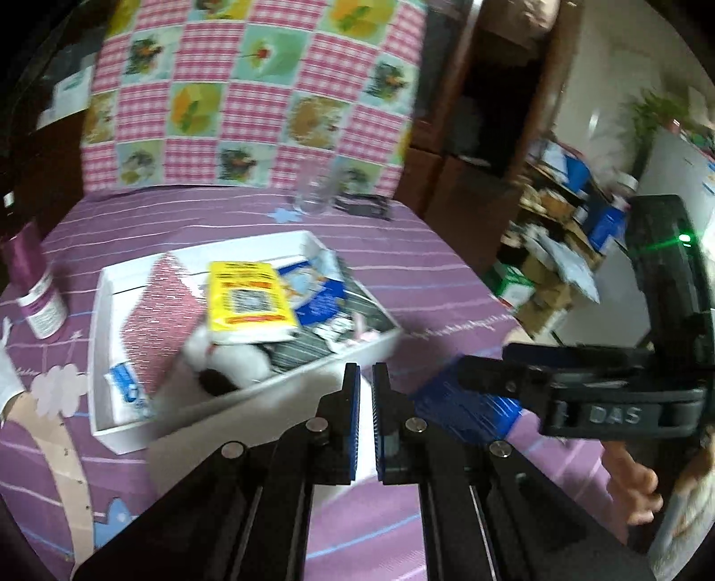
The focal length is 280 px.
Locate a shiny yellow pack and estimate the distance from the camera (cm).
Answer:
(246, 300), 20.2 cm

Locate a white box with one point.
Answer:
(250,398)

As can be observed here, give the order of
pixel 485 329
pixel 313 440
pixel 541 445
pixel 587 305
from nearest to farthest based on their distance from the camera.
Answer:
1. pixel 313 440
2. pixel 541 445
3. pixel 485 329
4. pixel 587 305

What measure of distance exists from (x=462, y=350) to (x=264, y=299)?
22.0 centimetres

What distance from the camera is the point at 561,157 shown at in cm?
84.7

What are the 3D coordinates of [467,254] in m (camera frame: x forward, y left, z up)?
(0.889, -0.358, 0.158)

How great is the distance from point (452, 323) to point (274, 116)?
0.47m

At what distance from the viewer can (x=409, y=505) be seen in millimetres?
156

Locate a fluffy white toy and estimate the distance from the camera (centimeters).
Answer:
(233, 358), 17.8 centimeters

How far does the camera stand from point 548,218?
1.21 meters

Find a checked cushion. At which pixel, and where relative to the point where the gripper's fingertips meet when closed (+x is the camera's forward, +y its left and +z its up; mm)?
(250,90), offset (224, 203, 413)

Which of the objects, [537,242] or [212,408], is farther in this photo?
[537,242]

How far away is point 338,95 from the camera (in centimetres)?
40.7

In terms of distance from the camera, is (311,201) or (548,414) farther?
(311,201)

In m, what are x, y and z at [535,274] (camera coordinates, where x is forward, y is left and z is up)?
(1.059, -0.775, 0.115)

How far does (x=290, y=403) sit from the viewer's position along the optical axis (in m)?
0.14

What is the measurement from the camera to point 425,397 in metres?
0.23

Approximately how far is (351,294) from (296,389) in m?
0.11

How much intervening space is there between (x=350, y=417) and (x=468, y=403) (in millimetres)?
194

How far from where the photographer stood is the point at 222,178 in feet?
1.59

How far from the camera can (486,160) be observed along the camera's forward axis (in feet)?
2.01
